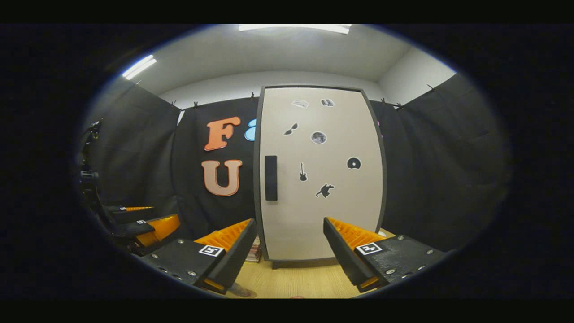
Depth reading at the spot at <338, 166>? 382 mm
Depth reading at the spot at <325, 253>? 364 mm
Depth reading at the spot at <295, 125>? 408 mm
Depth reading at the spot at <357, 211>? 361 mm
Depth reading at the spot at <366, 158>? 380 mm
